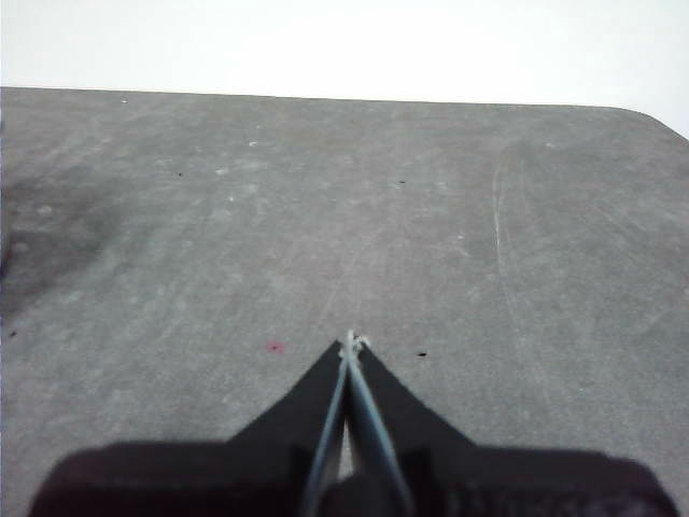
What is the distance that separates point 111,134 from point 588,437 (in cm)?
57.3

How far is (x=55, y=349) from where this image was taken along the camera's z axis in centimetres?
28.5

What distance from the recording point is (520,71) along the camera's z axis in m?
0.711

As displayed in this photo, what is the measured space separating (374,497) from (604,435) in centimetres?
21.6

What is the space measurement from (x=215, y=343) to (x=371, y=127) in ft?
1.371

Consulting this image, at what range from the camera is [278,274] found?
35.5 centimetres

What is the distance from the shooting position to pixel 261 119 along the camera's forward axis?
0.642 meters

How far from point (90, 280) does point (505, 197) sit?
364 millimetres

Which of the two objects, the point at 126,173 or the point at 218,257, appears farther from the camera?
the point at 126,173

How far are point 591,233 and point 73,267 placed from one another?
412mm

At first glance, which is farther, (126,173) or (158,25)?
(158,25)

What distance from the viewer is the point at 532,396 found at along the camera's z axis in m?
0.267

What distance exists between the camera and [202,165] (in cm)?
51.1

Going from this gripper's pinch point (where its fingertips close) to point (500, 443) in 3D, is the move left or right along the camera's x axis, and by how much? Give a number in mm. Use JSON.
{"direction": "right", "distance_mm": 73}

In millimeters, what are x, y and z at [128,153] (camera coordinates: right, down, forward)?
(-244, -113, 531)

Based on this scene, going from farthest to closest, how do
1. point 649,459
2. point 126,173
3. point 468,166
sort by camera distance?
point 468,166 → point 126,173 → point 649,459

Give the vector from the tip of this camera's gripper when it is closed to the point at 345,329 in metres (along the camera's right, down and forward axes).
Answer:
(-0.005, 0.020, 0.175)

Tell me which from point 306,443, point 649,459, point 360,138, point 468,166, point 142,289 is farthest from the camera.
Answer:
point 360,138

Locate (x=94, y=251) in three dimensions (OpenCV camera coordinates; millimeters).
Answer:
(-197, -4, 371)

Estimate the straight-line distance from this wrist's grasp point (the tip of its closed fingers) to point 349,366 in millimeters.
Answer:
22

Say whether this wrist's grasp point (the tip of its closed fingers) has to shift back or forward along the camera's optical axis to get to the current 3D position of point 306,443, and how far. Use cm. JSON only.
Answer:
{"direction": "back", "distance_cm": 5.6}

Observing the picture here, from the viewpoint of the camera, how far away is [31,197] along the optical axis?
1.443ft

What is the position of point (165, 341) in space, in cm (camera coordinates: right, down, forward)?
(-11.3, 5.1, 29.3)

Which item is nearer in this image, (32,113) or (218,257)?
(218,257)

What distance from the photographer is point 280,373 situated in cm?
27.6

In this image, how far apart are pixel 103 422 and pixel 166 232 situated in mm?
186

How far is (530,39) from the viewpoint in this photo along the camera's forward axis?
0.687 m
